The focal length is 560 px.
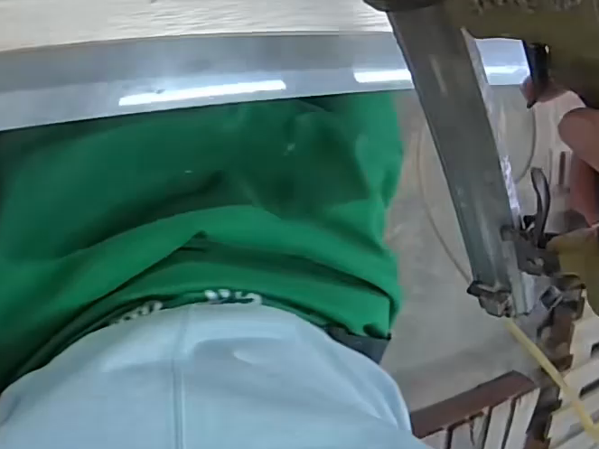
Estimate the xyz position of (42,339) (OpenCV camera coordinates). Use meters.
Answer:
(-0.160, 0.075, 0.318)

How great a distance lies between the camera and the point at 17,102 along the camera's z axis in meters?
0.23

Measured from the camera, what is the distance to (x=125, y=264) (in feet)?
1.09

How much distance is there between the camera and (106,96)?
255mm

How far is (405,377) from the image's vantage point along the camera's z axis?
129.1cm

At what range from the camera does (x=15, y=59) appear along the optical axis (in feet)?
0.71

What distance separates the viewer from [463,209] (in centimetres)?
30.2

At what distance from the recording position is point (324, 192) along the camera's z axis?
407 mm

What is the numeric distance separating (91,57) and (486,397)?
4.328 feet

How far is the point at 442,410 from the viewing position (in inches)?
50.77

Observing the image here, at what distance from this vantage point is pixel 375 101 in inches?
16.01

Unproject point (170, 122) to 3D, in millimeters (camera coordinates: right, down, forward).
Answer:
(-82, -65, 345)

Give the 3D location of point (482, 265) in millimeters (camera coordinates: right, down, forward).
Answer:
(110, 25, 319)
